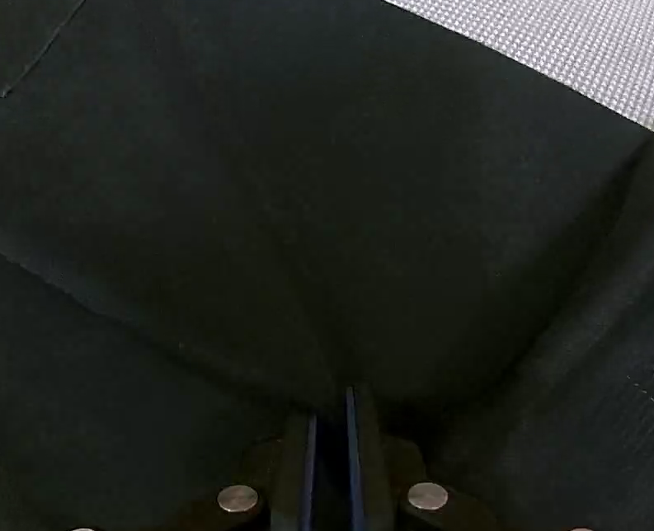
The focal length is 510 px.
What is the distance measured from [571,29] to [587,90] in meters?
0.03

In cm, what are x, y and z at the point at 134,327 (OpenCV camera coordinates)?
(-5.7, 1.8, 14.2)

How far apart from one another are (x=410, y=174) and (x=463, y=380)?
61mm

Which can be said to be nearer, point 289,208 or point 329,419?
point 329,419

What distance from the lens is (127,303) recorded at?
14.3cm

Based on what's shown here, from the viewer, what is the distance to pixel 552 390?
4.48 inches

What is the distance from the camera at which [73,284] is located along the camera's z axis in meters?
0.15

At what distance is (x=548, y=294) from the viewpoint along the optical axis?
5.04 inches

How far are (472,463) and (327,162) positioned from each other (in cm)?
9.4

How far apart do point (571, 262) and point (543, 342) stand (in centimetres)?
2.7

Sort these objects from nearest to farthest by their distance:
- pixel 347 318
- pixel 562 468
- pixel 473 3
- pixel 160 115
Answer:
pixel 562 468 → pixel 347 318 → pixel 160 115 → pixel 473 3

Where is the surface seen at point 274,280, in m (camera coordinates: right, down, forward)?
(-0.014, 0.004, 0.139)

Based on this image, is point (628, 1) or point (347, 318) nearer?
point (347, 318)

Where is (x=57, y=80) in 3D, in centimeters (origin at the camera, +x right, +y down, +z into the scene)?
(-11.0, -7.6, 17.7)

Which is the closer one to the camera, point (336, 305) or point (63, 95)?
point (336, 305)

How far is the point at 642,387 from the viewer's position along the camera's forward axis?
111 millimetres

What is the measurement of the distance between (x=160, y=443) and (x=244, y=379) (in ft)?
0.10

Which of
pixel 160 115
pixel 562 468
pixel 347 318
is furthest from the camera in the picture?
pixel 160 115

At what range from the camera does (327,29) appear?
0.553 feet

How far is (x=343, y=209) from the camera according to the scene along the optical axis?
14.4cm

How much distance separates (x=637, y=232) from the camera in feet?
0.40

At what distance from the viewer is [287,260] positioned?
0.14 metres

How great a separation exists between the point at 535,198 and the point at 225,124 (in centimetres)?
9.9
